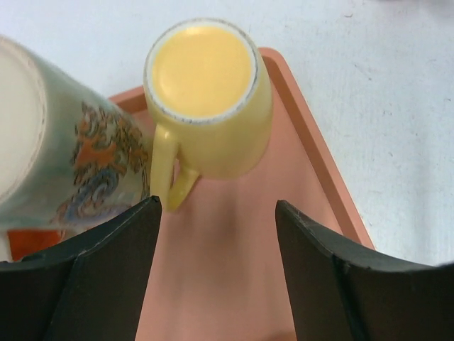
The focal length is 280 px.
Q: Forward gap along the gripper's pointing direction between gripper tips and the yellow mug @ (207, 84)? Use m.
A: 0.032 m
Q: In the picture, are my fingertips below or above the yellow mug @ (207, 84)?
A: below
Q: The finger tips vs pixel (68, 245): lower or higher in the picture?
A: higher
